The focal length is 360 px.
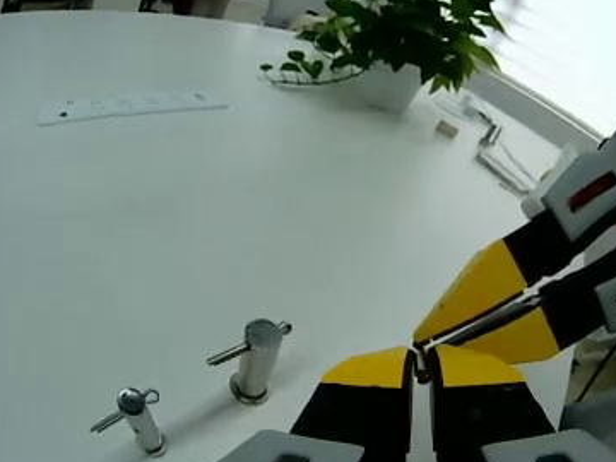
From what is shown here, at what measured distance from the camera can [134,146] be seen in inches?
14.61

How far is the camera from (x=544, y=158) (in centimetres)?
110.1

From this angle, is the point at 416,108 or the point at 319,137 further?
the point at 416,108

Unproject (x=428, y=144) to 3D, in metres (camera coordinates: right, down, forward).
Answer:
(0.251, -0.182, 0.717)

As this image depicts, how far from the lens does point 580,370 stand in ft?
4.348

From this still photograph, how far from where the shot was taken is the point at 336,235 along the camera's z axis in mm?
372

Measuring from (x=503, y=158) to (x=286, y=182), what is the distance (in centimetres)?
70.8

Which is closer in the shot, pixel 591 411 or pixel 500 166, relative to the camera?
pixel 591 411

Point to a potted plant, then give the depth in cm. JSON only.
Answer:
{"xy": [389, 47], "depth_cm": 66.8}

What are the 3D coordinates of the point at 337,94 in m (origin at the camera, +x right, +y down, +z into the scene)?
(0.057, -0.299, 0.763)

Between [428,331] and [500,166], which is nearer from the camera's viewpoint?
[428,331]

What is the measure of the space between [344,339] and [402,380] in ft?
0.607

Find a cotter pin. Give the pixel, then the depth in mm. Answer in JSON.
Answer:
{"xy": [225, 355], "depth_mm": 168}

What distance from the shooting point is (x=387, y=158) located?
1.893ft

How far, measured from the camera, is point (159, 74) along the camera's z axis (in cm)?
53.7

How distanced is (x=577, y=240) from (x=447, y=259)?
30.3 cm

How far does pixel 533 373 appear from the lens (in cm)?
28.2

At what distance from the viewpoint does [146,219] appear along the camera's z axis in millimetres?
299

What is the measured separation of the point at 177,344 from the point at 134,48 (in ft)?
1.999
